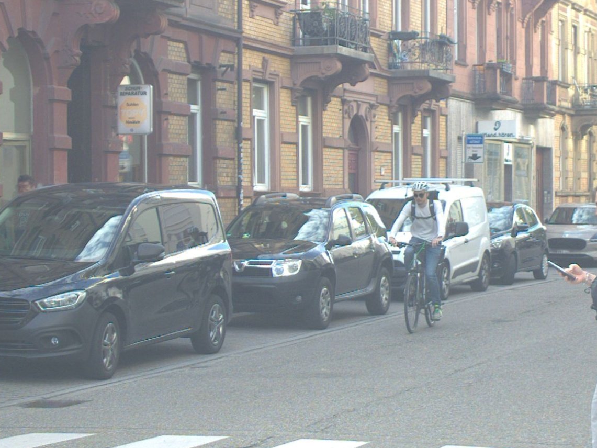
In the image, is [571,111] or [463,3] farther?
[571,111]

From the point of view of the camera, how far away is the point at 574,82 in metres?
56.0

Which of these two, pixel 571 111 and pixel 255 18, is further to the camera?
pixel 571 111

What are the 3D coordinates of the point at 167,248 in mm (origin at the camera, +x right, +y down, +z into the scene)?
(-1288, 240, 17620)

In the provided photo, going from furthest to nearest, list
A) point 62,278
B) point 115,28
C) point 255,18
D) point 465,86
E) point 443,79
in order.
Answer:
point 465,86 → point 443,79 → point 255,18 → point 115,28 → point 62,278

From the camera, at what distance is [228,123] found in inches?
1255

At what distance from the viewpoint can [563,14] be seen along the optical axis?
2204 inches

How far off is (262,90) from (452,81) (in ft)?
35.1

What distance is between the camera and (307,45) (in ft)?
116

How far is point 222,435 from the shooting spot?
12.4m

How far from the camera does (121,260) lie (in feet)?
56.2

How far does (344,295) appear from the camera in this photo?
22654 mm

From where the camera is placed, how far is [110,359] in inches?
651

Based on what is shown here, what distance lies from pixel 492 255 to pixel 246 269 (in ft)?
29.0

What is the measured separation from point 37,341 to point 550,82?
3971 cm

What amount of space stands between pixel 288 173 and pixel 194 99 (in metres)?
4.90

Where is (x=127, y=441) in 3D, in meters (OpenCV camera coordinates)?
(-1.15, 1.45, 12.04)

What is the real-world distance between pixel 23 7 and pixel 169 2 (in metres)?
2.88

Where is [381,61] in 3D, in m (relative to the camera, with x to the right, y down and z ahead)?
(1.71, -3.31, 36.77)

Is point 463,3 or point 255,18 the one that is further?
point 463,3

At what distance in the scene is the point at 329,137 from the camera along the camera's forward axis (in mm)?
37135

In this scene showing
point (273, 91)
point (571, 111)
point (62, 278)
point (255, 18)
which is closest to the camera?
point (62, 278)

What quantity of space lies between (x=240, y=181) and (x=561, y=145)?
27.0 m
